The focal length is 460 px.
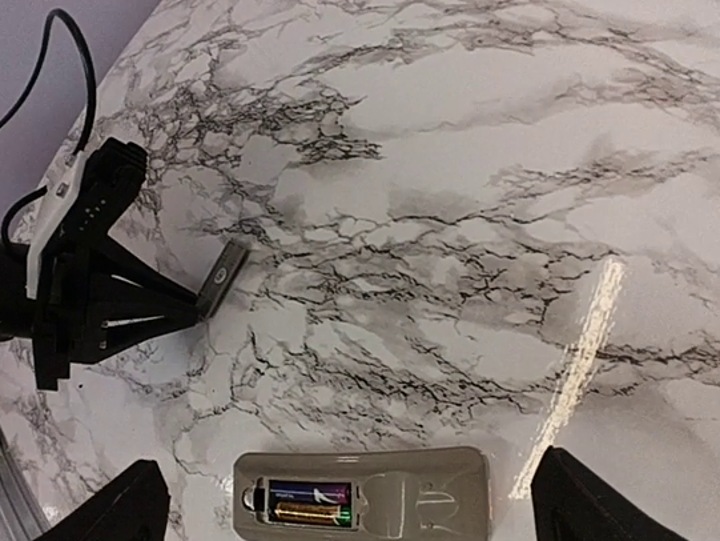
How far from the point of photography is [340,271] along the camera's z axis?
0.261 metres

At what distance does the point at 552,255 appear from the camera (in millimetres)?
210

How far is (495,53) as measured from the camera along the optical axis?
27.0 centimetres

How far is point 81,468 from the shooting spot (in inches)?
11.80

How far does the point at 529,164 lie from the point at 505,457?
150 mm

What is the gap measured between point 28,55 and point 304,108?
56.8 centimetres

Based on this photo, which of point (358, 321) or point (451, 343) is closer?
point (451, 343)

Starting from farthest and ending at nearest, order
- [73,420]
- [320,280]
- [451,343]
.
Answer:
1. [73,420]
2. [320,280]
3. [451,343]

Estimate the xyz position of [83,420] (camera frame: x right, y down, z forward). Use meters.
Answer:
(-0.227, 0.126, 0.318)

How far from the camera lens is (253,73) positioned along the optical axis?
0.382 meters

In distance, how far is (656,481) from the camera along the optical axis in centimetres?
15.2

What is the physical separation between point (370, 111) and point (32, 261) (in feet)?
0.748

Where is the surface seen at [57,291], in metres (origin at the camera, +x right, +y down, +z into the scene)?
(-0.157, 0.012, 0.203)

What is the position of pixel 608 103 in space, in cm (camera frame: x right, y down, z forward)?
(14.2, -9.3, 22.2)

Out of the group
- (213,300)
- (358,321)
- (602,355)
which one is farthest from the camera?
(213,300)

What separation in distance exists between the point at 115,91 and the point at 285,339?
1.607ft

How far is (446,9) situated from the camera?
0.305 m

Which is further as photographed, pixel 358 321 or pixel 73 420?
pixel 73 420

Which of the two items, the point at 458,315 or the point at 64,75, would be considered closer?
the point at 458,315

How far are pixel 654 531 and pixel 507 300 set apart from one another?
157mm

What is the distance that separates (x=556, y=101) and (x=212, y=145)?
0.892 feet

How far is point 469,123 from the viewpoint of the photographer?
25.9 centimetres

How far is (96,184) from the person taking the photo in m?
0.179
